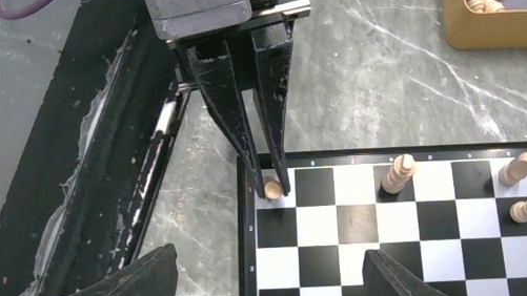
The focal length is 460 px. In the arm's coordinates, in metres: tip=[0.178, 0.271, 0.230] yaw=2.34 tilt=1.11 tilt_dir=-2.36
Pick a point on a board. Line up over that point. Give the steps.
Board: pixel (520, 269)
Where the gripper would land: (286, 293)
Offset right in the picture ~ 0.179 m
Offset up in the picture ~ 0.016 m
Picture right, in the arm's axes = (cos(yaw), sin(yaw)) = (cos(2.34), sin(2.34)) = (-0.696, 0.718)
Picture up, in the arm's axes = (-sin(yaw), cos(yaw)) = (-0.718, -0.696)
Move = offset right * picture right + offset up * picture up = 0.179 * (-0.696, 0.718) + 0.016 * (-0.718, -0.696) = (-0.136, 0.117) m
New position = tip + move = (0.178, 0.271) + (-0.136, 0.117) = (0.042, 0.388) m
Distance to move = sqrt((-0.136)**2 + 0.117**2) = 0.179 m
Lined up already (within 0.02 m)? 0.179 >= 0.02, so no
